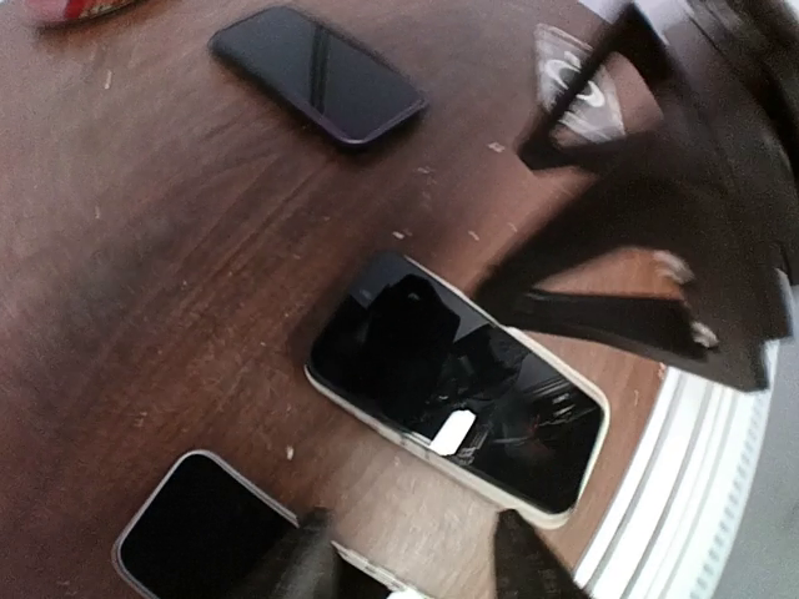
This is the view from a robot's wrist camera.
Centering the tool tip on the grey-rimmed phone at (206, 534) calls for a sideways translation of 8.5 centimeters left.
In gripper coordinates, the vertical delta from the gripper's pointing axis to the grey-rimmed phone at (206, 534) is 5.6 centimeters down.
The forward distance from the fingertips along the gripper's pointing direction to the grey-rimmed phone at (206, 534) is 2.9 centimeters.
